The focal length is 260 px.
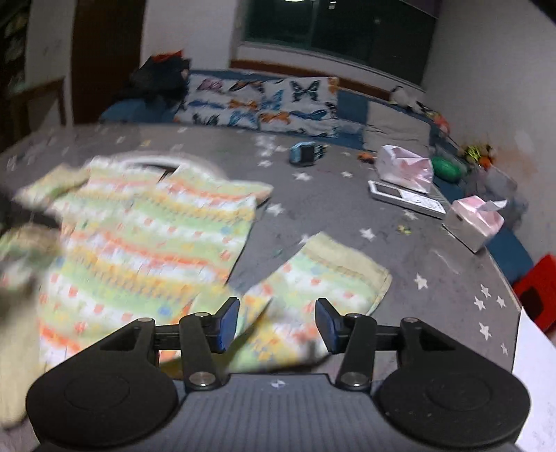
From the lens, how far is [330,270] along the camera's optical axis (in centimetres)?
25.2

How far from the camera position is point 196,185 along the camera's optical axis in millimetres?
346

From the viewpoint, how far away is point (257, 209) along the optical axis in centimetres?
32.8

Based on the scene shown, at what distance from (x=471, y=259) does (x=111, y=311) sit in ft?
1.547

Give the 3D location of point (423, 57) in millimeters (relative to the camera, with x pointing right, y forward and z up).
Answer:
(1676, 2058, 2109)

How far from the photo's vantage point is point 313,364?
18.2 cm

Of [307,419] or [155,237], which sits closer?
[307,419]

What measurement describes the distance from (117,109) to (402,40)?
9.358 ft

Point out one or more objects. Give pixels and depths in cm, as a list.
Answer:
- sleeve (323,288): 23.1 cm
- small blue gadget (306,153): 44.7 cm
- pink plastic bag (405,167): 45.0 cm
- butterfly-print pillow (263,104): 167.7 cm

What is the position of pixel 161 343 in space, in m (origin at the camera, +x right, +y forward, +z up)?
(-0.041, 0.080, -0.036)

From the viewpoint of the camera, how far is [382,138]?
178.7 cm

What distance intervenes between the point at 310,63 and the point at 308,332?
8.573ft

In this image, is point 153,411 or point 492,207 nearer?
point 153,411

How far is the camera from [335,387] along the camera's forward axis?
5.3 centimetres

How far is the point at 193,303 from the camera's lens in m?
0.193

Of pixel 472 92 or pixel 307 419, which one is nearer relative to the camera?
pixel 307 419

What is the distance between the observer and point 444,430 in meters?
0.032

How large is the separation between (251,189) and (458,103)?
8.230ft
